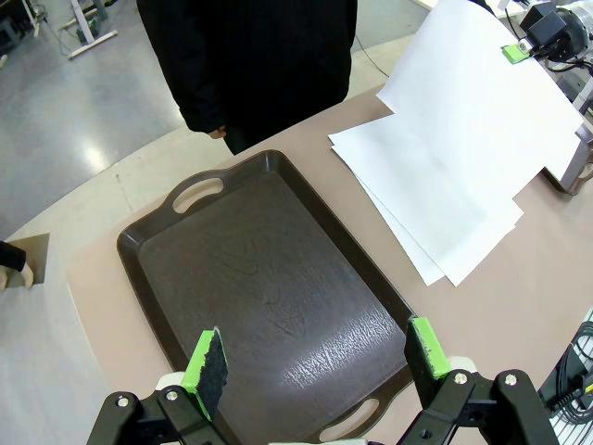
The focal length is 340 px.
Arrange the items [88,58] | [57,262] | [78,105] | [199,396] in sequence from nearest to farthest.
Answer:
[199,396] → [57,262] → [78,105] → [88,58]

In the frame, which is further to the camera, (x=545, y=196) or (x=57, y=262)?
(x=57, y=262)

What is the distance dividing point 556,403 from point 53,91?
3.095 meters

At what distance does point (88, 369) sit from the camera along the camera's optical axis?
1154 millimetres

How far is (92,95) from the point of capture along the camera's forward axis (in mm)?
1853

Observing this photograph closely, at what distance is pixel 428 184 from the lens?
0.520 meters

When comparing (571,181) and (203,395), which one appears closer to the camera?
(203,395)

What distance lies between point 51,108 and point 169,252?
2.247 metres

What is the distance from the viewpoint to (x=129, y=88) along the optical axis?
185.3 cm

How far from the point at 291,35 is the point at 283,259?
39.7 cm

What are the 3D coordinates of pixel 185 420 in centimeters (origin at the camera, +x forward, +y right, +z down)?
(7.8, -3.0, 5.3)

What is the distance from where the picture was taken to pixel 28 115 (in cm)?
181.6

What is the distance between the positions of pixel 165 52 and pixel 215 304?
0.423 metres

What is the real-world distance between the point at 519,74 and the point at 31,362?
193.1 cm

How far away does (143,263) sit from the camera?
45.6 cm

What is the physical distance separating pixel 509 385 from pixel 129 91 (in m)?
2.290

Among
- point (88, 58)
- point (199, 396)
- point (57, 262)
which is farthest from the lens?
point (88, 58)

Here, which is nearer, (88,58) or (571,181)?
(571,181)

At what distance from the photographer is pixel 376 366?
39.6cm

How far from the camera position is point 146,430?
0.083 metres

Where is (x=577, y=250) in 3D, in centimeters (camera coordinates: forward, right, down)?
(46.7, 52.5, 4.3)

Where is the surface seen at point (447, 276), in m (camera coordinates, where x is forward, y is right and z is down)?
(0.452, 0.219, 0.072)

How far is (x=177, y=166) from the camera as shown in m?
1.581
